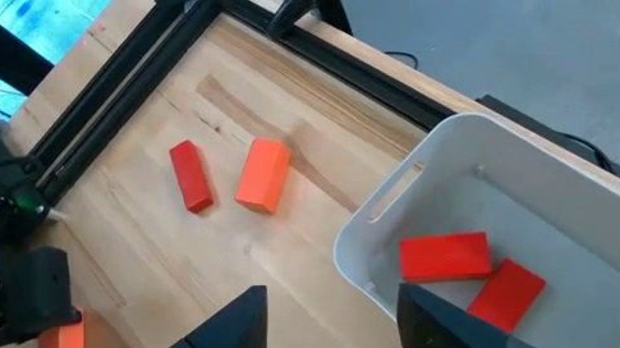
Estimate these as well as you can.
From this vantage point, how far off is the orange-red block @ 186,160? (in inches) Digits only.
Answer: 16.6
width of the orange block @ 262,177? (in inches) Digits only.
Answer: 1.6
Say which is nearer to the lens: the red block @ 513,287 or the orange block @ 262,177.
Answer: red block
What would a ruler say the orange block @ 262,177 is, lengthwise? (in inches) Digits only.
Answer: 2.6
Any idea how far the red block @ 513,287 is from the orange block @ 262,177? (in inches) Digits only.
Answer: 8.6
